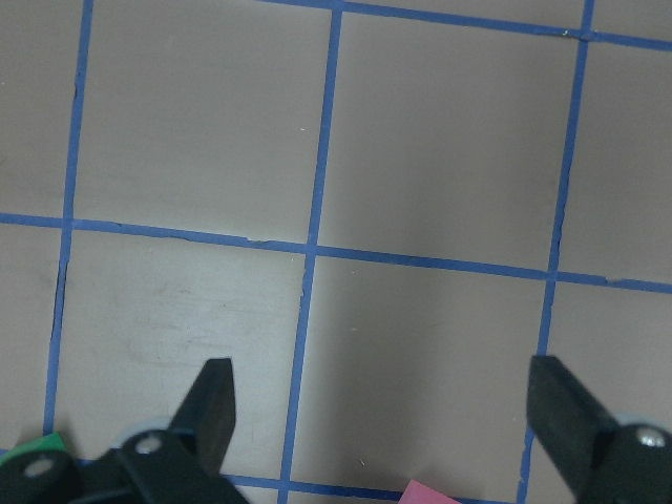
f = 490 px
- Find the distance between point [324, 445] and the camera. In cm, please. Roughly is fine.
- About 49 centimetres from the camera.
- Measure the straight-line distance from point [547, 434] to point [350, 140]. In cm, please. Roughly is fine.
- That's roughly 38 centimetres.
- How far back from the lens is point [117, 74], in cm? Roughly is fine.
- The camera is 47 centimetres from point [117, 74].
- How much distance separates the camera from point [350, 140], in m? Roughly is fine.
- Looks like 0.48 metres.
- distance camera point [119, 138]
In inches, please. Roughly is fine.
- 19 inches, roughly.
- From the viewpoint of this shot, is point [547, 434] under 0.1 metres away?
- no
